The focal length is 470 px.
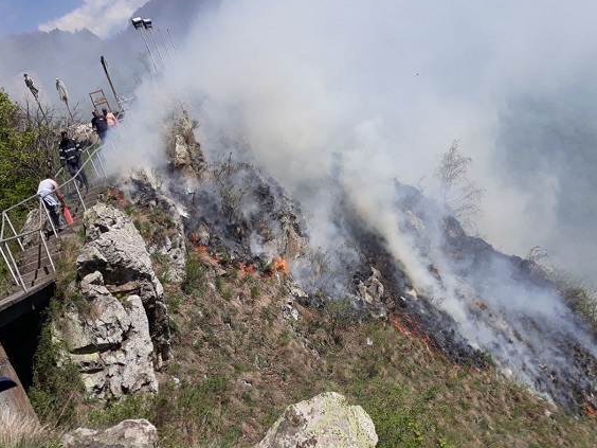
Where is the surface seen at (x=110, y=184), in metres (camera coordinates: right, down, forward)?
(-6.15, -1.29, 16.60)

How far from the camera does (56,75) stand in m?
74.6

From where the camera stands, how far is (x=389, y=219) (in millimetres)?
24685

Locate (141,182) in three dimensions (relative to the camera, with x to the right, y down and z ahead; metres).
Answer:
(-5.27, -1.40, 16.90)

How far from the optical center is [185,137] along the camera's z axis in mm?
20487

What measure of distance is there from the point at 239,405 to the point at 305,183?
14175 millimetres

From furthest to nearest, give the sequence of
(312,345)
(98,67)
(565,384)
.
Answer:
(98,67) → (565,384) → (312,345)

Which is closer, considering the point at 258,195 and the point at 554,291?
the point at 258,195

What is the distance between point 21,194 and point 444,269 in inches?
789

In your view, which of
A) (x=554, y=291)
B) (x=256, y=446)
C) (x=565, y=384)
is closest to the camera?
(x=256, y=446)

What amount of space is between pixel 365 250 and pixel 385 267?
1264 millimetres

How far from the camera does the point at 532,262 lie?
2947 cm

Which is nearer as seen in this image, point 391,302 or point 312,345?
point 312,345

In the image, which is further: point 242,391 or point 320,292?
point 320,292

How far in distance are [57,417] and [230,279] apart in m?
8.36

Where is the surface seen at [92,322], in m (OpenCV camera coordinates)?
(-4.36, 2.13, 10.71)

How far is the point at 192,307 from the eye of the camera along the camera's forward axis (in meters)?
14.4

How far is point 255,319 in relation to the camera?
15670 millimetres

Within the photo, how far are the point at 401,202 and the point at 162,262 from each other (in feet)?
54.2

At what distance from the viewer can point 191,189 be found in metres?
19.2

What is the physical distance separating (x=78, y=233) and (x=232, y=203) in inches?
288

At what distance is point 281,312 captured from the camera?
658 inches

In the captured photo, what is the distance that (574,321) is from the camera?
81.9 ft
